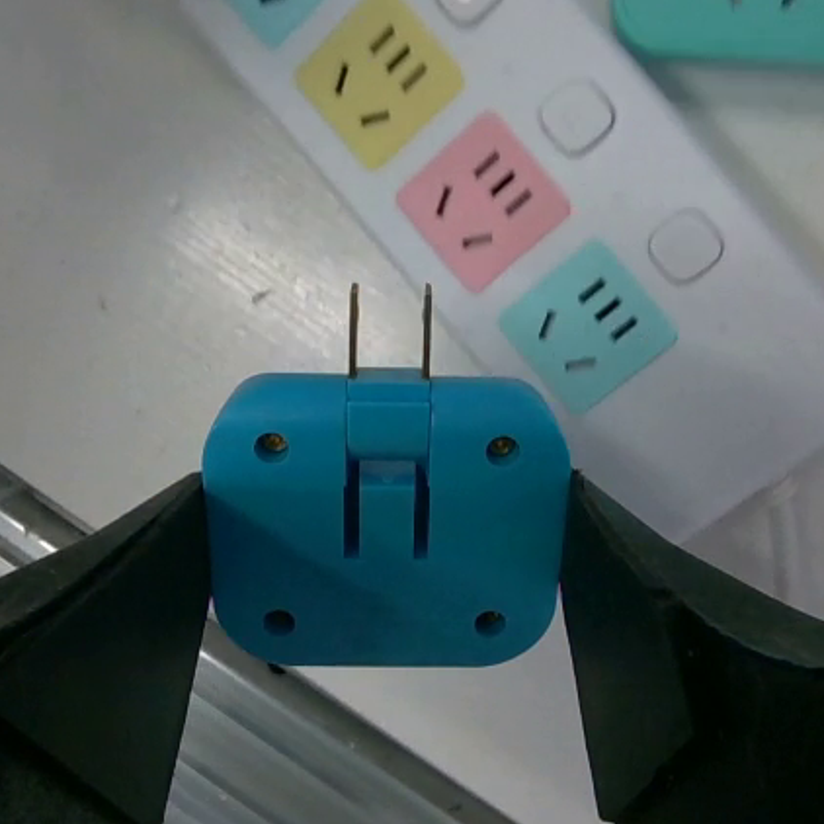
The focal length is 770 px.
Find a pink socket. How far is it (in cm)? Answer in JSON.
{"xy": [481, 202], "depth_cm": 19.8}
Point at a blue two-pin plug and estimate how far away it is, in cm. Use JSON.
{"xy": [383, 559], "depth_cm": 13.8}
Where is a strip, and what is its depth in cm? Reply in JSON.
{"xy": [555, 227], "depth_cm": 19.5}
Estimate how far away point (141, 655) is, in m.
0.105
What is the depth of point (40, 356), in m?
0.271
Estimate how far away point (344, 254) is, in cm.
23.9
